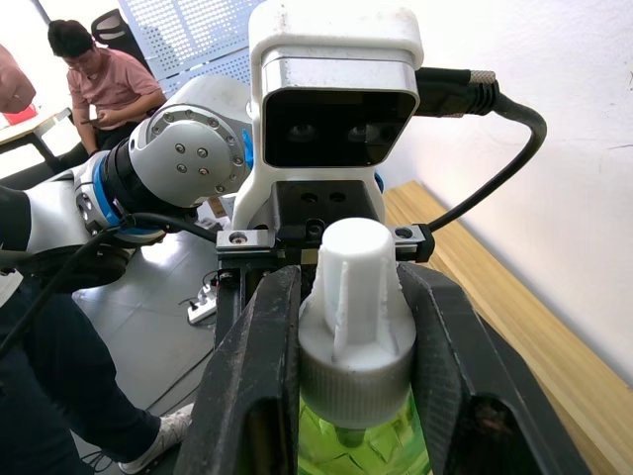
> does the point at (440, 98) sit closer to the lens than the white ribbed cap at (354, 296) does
no
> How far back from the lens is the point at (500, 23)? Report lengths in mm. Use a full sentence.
The range from the camera to the point at (500, 23) is 312 millimetres.
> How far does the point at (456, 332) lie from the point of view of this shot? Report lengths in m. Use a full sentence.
Relative to the camera, the point at (456, 332) sits at a depth of 0.066 metres.
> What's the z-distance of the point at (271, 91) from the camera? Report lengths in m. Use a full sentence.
The point at (271, 91) appears at a camera distance of 0.098 metres.
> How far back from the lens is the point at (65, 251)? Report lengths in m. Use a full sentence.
Along the camera's viewing axis, the point at (65, 251) is 0.254 metres out.
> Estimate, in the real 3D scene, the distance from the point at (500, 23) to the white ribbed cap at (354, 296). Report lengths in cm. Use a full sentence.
The straight-line distance between the point at (500, 23) and the white ribbed cap at (354, 296) is 33.5 centimetres.
